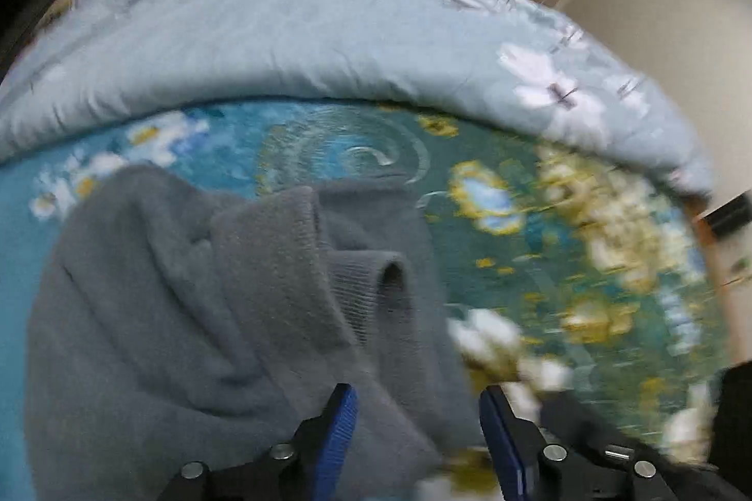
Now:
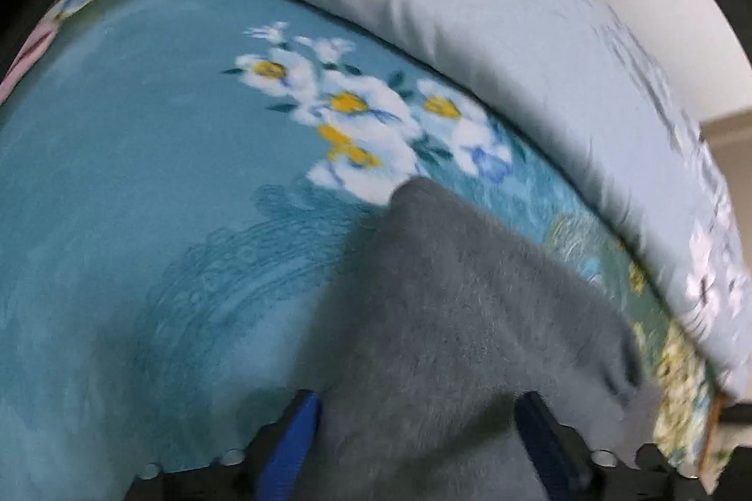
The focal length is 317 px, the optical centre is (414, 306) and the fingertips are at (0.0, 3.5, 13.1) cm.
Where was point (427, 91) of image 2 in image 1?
[132, 135]
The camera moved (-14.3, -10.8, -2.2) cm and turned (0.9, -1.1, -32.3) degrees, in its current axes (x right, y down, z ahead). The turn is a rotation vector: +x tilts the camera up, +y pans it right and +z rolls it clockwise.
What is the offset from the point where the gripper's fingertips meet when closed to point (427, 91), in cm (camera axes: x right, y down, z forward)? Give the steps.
In image 1: (132, 135)
Lens distortion: too large to triangulate
Depth ~ 19.9 cm
Right of the camera ~ 1.0 cm
Down from the camera ~ -16.3 cm
From the fingertips = (right, down, depth) - fingertips = (1.0, -16.3, 19.9) - (0.0, 3.5, 13.1) = (1.0, -19.8, 6.8) cm
If I closed now, would that point be between the fingertips? no
